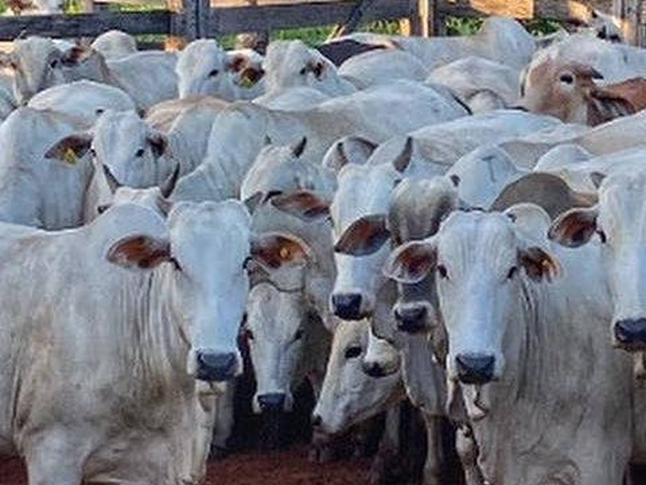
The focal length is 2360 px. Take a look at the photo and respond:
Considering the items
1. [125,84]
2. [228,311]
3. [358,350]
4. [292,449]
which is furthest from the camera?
[125,84]

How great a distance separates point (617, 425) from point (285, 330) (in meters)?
2.07

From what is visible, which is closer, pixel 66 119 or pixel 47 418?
pixel 47 418

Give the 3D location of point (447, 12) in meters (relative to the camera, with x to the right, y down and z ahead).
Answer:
(1.03, -1.90, 19.45)

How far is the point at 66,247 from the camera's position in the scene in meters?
8.14

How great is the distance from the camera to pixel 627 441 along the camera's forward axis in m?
7.91

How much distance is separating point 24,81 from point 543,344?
287 inches

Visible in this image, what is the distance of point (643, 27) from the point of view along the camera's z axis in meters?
17.9

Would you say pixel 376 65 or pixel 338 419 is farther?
pixel 376 65

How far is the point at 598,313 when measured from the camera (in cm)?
790

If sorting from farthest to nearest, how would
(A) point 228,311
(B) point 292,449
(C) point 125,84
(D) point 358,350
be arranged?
(C) point 125,84, (B) point 292,449, (D) point 358,350, (A) point 228,311

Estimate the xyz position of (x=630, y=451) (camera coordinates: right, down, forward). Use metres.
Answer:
(1.05, 0.72, 8.02)

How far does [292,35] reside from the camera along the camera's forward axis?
26541mm

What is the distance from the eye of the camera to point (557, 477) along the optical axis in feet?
25.9

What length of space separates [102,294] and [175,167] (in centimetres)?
354

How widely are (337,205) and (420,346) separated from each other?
0.70 meters

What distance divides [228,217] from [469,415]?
107 centimetres

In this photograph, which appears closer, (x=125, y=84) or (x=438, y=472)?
(x=438, y=472)

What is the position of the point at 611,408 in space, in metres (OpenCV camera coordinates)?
(0.97, 0.56, 7.85)

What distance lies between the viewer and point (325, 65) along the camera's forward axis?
1423cm

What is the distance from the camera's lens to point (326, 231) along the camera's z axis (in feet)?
32.9

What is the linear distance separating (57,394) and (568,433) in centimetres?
170

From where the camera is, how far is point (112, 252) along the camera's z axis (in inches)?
302
